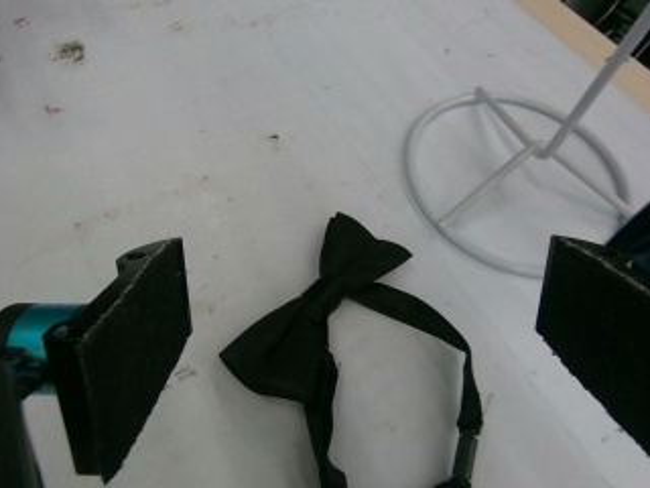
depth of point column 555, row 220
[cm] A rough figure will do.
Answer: 25 cm
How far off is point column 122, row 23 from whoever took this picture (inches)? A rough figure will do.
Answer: 12 in
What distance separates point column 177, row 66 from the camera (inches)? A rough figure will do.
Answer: 12 in
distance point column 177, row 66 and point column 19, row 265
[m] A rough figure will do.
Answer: 0.16 m
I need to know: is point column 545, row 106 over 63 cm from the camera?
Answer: no
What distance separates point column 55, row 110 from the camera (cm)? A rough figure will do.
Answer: 27 cm
